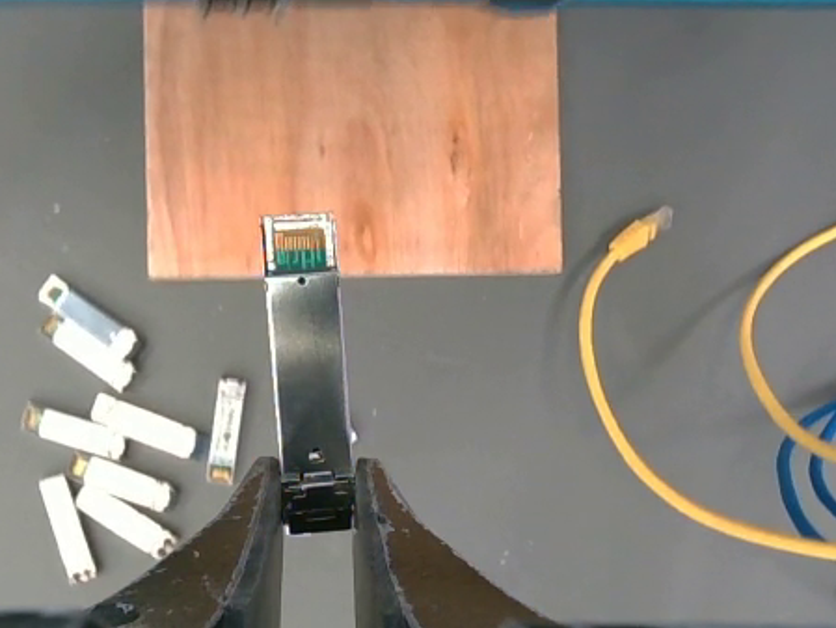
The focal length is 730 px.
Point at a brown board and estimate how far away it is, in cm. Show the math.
Location: (401, 120)
Edge pixels: (146, 141), (558, 135)
Span in pixels = √((558 − 146)² + (141 − 135)²) = 412 px
Actual span ≈ 22.0 cm
Distance from the camera = focal length × actual span ÷ span in pixels = 730 × 22.0 ÷ 412 = 39.0 cm
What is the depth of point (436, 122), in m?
0.39
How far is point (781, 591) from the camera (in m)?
0.42
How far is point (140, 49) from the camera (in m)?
0.38
